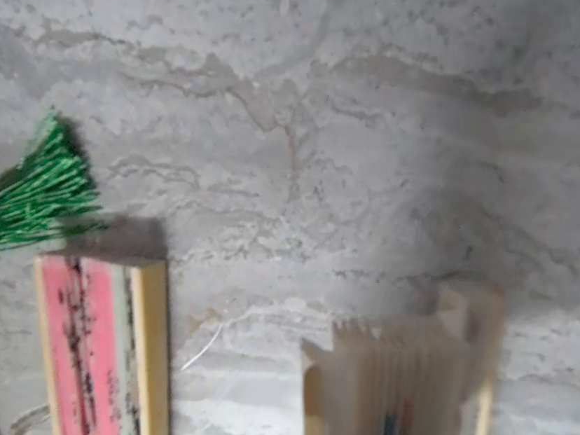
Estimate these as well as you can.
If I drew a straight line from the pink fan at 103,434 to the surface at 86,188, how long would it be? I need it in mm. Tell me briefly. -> As the crow flies, the pink fan at 103,434 to the surface at 86,188 is 67 mm.
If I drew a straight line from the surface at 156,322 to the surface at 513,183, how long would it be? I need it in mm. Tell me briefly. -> As the crow flies, the surface at 156,322 to the surface at 513,183 is 97 mm.
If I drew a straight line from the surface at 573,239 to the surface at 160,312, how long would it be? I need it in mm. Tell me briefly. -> As the crow flies, the surface at 573,239 to the surface at 160,312 is 105 mm.
